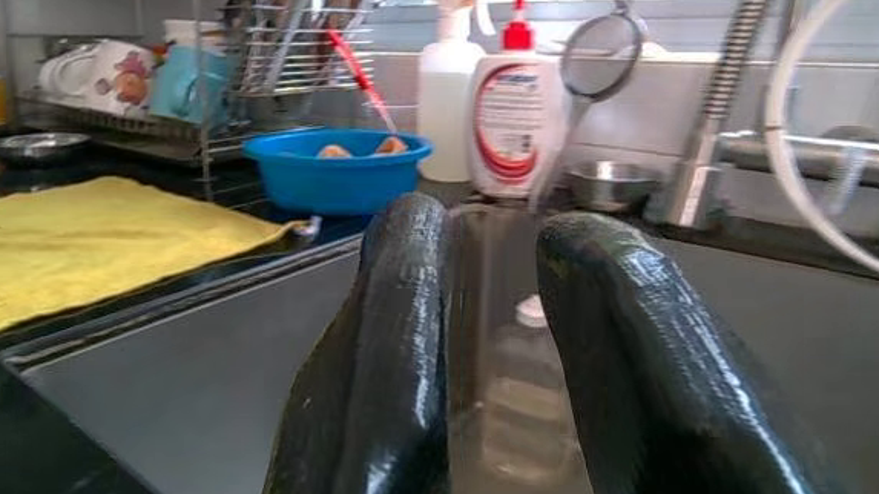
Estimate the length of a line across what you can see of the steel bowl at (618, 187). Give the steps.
True span ~ 7.2 cm
Opposite edges: (569, 187), (655, 187)
Span in the image = 655 - 569 = 86 px
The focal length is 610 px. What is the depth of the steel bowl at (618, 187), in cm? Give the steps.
Distance = focal length * true span / span in the image = 610 * 7.2 / 86 = 51.1 cm
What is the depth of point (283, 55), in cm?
60.5
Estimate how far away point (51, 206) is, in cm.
53.2
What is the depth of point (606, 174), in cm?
54.9
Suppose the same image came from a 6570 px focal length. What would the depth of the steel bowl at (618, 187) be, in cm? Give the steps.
Distance = focal length * true span / span in the image = 6570 * 7.2 / 86 = 550.0 cm
